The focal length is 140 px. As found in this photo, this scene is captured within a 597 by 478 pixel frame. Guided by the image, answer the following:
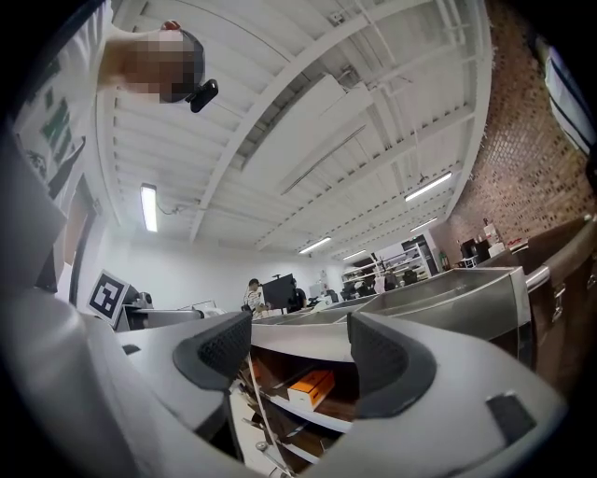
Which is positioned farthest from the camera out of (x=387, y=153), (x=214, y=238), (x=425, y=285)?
(x=214, y=238)

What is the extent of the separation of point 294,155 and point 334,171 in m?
1.01

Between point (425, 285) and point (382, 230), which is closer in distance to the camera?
point (425, 285)

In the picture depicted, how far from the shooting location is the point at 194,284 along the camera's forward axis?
8.936ft

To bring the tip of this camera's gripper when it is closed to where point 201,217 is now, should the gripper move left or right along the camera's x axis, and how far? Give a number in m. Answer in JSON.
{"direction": "left", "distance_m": 1.864}

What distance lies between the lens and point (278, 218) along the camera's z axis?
10.690 ft

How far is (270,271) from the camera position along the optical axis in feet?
13.80

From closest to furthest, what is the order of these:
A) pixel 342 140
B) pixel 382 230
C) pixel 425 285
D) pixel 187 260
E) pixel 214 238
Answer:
pixel 425 285 → pixel 342 140 → pixel 187 260 → pixel 214 238 → pixel 382 230

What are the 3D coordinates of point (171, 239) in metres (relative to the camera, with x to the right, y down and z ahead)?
(-3.105, -0.011, 2.708)

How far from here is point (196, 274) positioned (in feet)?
9.29

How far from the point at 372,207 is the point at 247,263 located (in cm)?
386.1

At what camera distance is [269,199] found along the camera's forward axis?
2563 millimetres

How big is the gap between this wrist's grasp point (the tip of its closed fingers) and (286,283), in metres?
3.39

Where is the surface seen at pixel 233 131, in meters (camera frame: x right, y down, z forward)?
(-0.777, -1.282, 1.326)

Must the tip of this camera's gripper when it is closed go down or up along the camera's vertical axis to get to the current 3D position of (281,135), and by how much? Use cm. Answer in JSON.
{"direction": "up", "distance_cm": 111.1}

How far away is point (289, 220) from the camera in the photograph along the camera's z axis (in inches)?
129.72

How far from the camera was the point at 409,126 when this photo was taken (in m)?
1.48

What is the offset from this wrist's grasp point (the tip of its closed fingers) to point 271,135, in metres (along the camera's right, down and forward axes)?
(-0.272, -1.101, 1.108)

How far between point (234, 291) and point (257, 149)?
3.24 metres

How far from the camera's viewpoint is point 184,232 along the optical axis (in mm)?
2770

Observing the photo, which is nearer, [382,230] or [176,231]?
[176,231]

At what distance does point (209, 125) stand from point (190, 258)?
2918 mm

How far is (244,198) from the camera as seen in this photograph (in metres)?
2.39

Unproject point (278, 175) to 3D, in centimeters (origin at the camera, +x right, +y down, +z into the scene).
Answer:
(-27.6, -83.3, 172.9)

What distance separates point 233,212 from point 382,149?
2969mm

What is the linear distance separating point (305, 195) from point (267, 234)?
1.69 metres

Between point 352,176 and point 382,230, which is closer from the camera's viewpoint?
point 352,176
